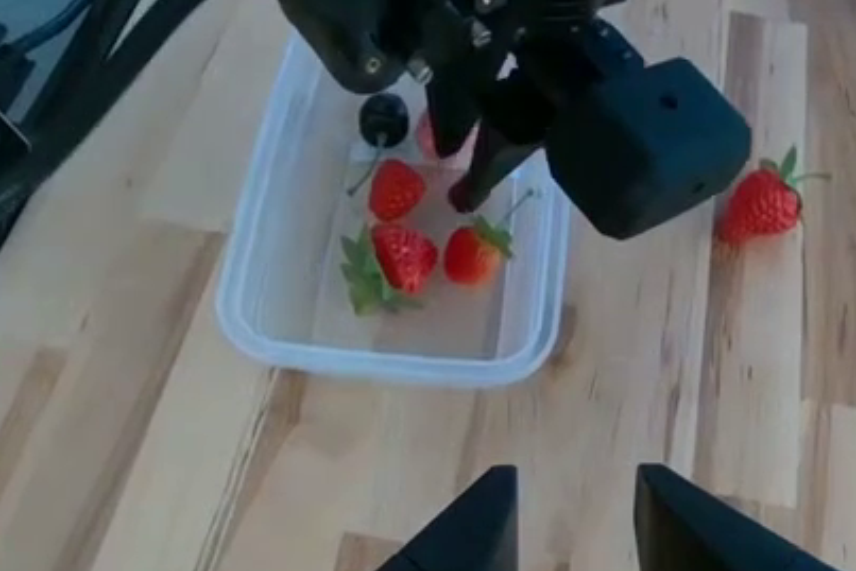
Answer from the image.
The strawberry at (391, 253) has a width of 4 cm.
From the lens, the dark round berry at (383, 119) is about 32 cm away.
The strawberry at (391, 253) has a depth from the camera of 29 cm.
